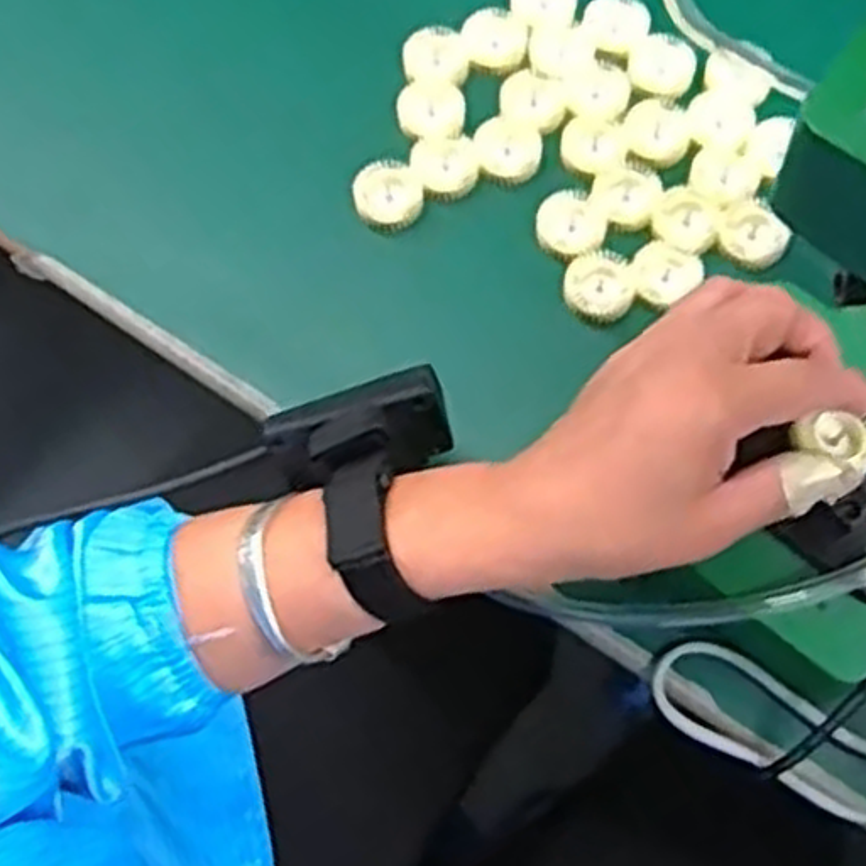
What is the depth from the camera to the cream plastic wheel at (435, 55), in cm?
55.0
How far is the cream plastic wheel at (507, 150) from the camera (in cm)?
53.7
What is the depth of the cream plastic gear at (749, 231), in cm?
51.8
